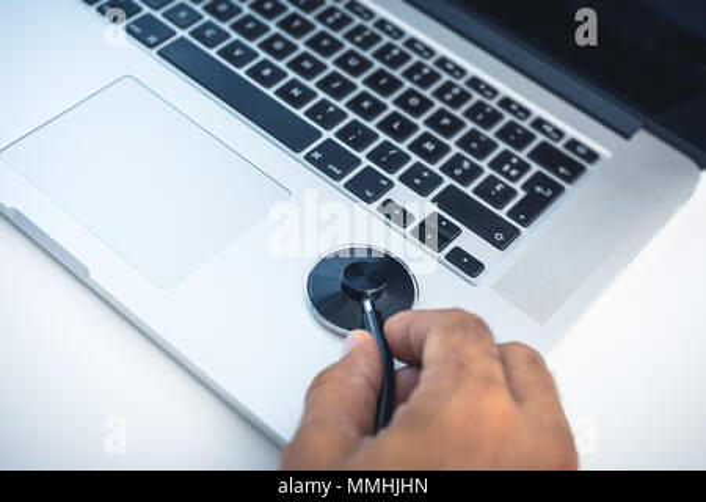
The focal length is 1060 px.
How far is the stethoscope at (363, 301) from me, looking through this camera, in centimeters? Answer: Roughly 41.0 cm.
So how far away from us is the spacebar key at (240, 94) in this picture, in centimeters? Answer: Roughly 47.9 cm.
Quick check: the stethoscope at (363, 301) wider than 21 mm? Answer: Yes.
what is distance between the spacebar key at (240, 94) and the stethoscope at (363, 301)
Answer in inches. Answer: Roughly 5.0 in.
